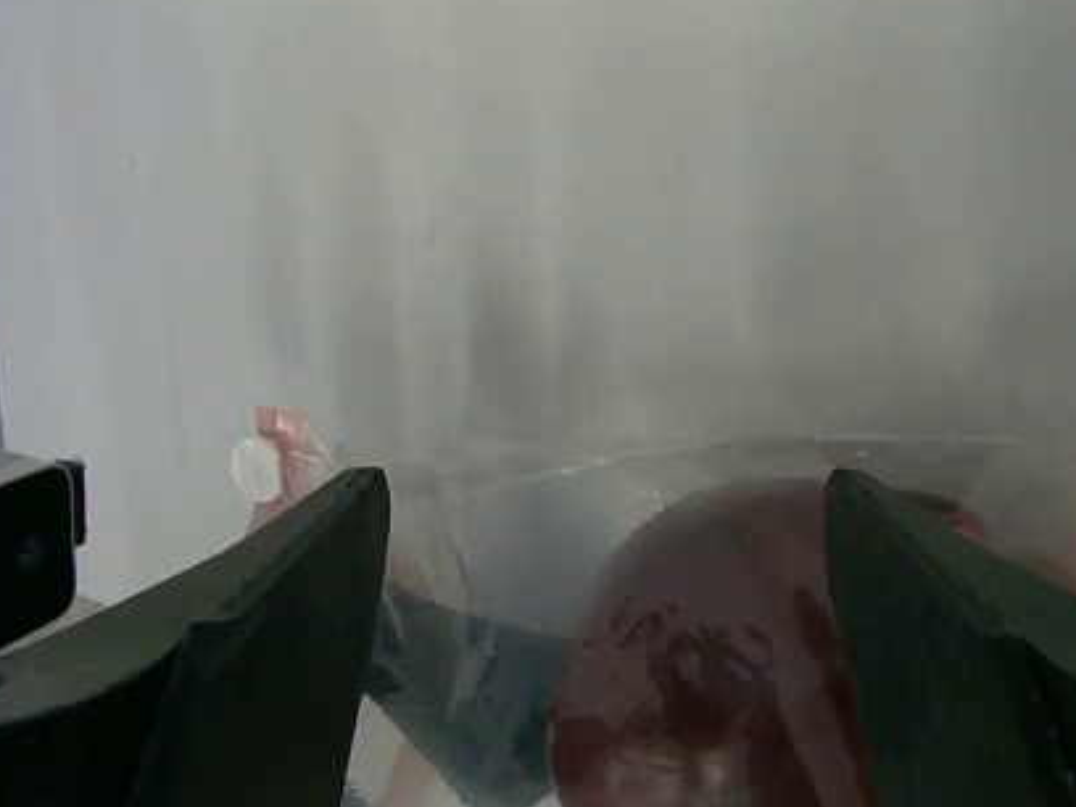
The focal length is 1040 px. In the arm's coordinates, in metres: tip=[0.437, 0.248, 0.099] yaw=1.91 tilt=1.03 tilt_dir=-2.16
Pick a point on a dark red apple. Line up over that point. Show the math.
Dark red apple: at (705, 737)
Spot straight below the gripper: (904, 413)
Gap right in the image ≈ 0.001 m
Gap up in the image ≈ -0.045 m
Image right, in the arm's axes = (cos(yaw), sin(yaw)) = (cos(1.91), sin(1.91)) = (-0.333, 0.943)
Image up, in the arm's axes = (-sin(yaw), cos(yaw)) = (-0.943, -0.333)
Move = gap right · image right + gap up · image up = 0.001 · (-0.333, 0.943) + (-0.045) · (-0.943, -0.333) = (0.042, 0.016) m
Goal = tip + move = (0.437, 0.248) + (0.042, 0.016) = (0.479, 0.264) m
Distance to move = √(0.042² + 0.016²) = 0.045 m
Already lined up (within 0.02 m)? 0.045 ≥ 0.02, so no
